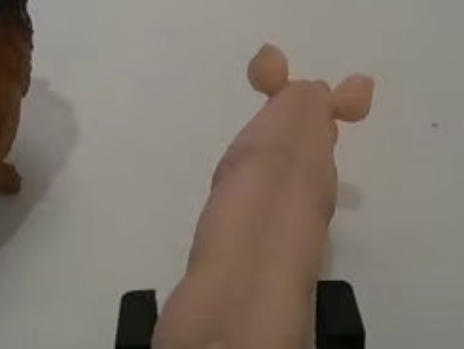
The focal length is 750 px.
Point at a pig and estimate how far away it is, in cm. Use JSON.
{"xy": [233, 329], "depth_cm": 15.2}
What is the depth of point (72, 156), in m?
0.21
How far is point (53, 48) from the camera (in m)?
0.24
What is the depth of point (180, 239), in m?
0.20
